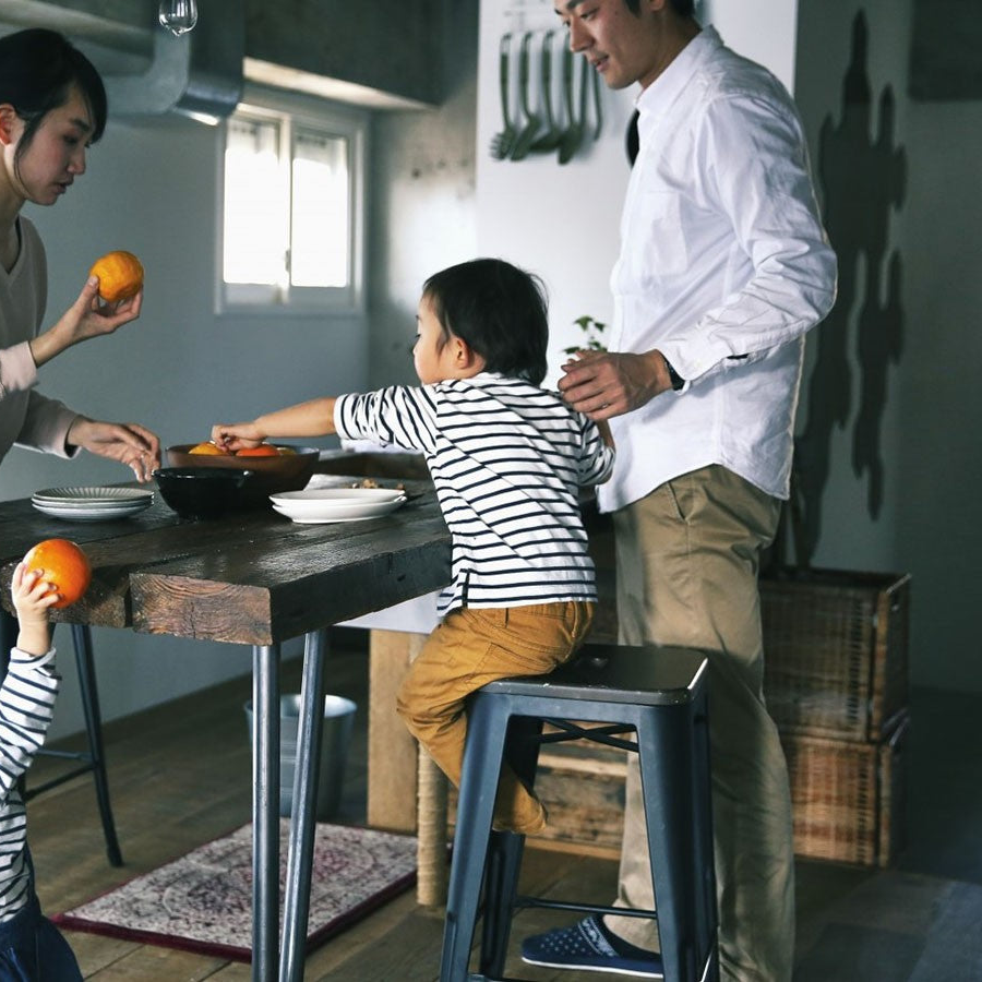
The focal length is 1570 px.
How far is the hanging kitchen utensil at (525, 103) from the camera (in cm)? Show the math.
Opposite edges: (533, 31), (525, 158)
Real size ≈ 36.8 cm
Size in the image = √((533 − 525)² + (158 − 31)²) = 127 px
Distance from the camera = focal length × real size / size in the image = 1570 × 36.8 / 127 = 454.9 cm
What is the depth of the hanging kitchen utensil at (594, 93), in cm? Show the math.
Opposite edges: (587, 59), (593, 142)
Real size ≈ 23.9 cm
Size in the image = √((593 − 587)² + (142 − 59)²) = 83 px
Distance from the camera = focal length × real size / size in the image = 1570 × 23.9 / 83 = 452.1 cm
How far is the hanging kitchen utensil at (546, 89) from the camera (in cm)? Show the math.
Opposite edges: (554, 32), (543, 154)
Real size ≈ 35.3 cm
Size in the image = √((554 − 543)² + (154 − 32)²) = 122 px
Distance from the camera = focal length × real size / size in the image = 1570 × 35.3 / 122 = 454.3 cm
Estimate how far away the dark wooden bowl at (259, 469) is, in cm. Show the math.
Opposite edges: (167, 465), (317, 465)
Real size ≈ 23.7 cm
Size in the image = 317 − 167 = 150 px
Distance from the camera = focal length × real size / size in the image = 1570 × 23.7 / 150 = 248.1 cm
